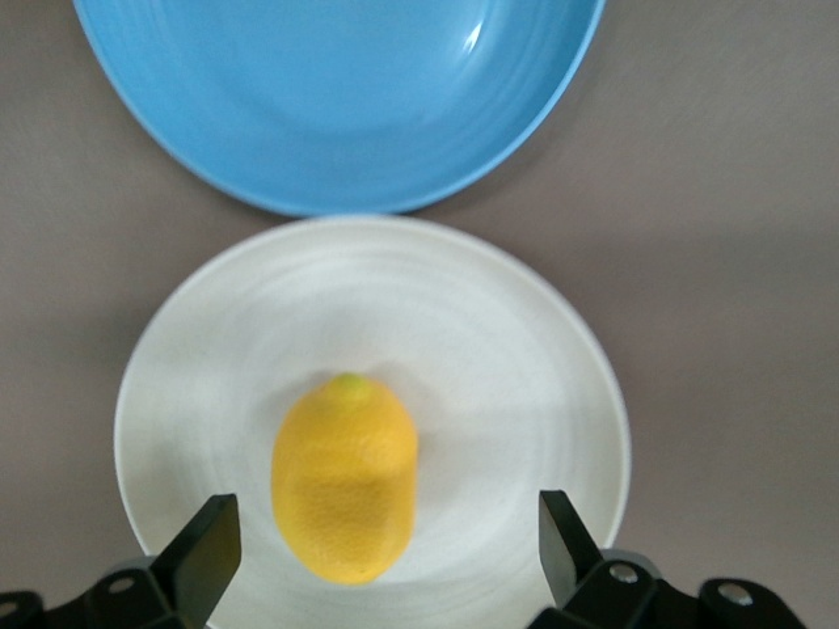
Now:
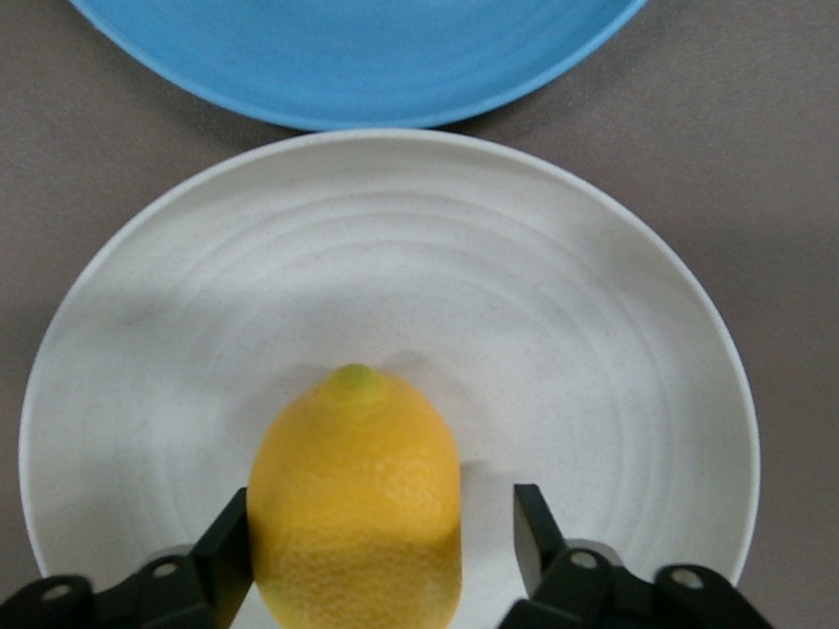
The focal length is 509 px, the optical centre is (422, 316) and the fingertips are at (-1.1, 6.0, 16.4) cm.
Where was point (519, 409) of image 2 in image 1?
[466, 403]
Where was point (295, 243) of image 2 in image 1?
[302, 287]
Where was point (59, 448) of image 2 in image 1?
[138, 432]
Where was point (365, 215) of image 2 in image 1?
[351, 268]
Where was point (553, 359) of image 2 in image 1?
[489, 369]
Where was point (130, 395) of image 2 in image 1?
[186, 395]
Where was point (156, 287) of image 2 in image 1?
[205, 317]
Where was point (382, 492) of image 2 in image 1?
[362, 458]
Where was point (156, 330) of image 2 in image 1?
[205, 348]
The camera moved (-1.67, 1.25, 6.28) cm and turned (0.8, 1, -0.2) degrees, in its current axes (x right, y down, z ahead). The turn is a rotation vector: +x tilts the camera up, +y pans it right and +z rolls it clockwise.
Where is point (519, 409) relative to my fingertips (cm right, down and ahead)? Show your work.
In image 1: (466, 403)
Lens distortion: small
With the camera's turn undone = (466, 403) rotated by (-0.8, -1, 0.2) degrees = (457, 410)
Disparity in x = 457 − 519 = -62 px
Pixels from centre = 457 − 422 = 35 px
Depth = (focal length × move right − pixels from centre × move ahead) / disparity = (509 × (-1.67) − 35 × 6.28) / (-62) = (-850.03 − 219.8) / (-62) = -1069.83 / (-62) = 17.3 cm
Right of the camera = (x − centre x) × depth / focal length = (519 − 422) × 17.3 / 509 = 3.3 cm
Down from the camera = (y − centre y) × depth / focal length = (409 − 316) × 17.3 / 509 = 3.2 cm
Offset = (right, down, depth) − fingertips = (3.3, 3.2, 17.3) − (-1.1, 6.0, 16.4) = (4.4, -2.8, 0.9) cm
Between the fingers? no
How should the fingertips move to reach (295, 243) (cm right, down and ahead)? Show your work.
In image 1: (302, 287)
Lens distortion: small
With the camera's turn undone = (302, 287) rotated by (-0.8, -1, 0.2) degrees = (293, 294)
Disparity in y = 294 − 243 = 51 px
Pixels from centre = 294 − 316 = -22 px
Depth = (focal length × move down − pixels from centre × move ahead) / disparity = (509 × 1.25 − (-22) × 6.28) / 51 = (636.25 − (-138.16)) / 51 = 774.41 / 51 = 15.2 cm
Right of the camera = (x − centre x) × depth / focal length = (295 − 422) × 15.2 / 509 = -3.8 cm
Down from the camera = (y − centre y) × depth / focal length = (243 − 316) × 15.2 / 509 = -2.2 cm
Offset = (right, down, depth) − fingertips = (-3.8, -2.2, 15.2) − (-1.1, 6.0, 16.4) = (-2.7, -8.2, -1.2) cm
Between the fingers? no
